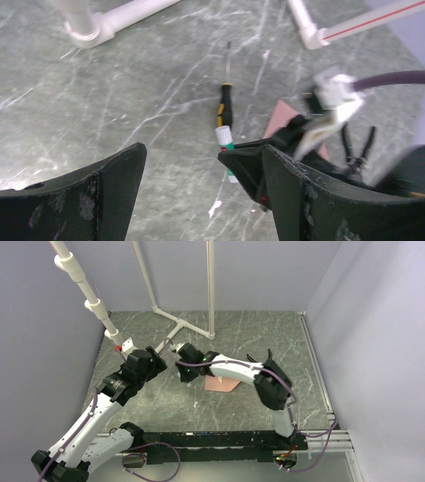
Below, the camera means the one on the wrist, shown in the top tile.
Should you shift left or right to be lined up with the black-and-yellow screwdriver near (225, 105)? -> right
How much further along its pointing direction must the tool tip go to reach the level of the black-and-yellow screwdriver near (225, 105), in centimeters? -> 16.7 centimeters
